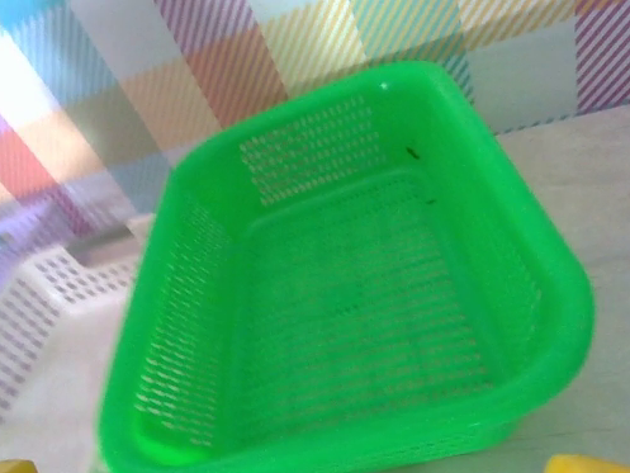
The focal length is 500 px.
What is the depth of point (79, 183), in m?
0.664
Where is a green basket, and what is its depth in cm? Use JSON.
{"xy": [555, 306], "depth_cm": 21.9}
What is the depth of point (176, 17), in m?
0.482
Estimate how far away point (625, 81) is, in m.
0.447
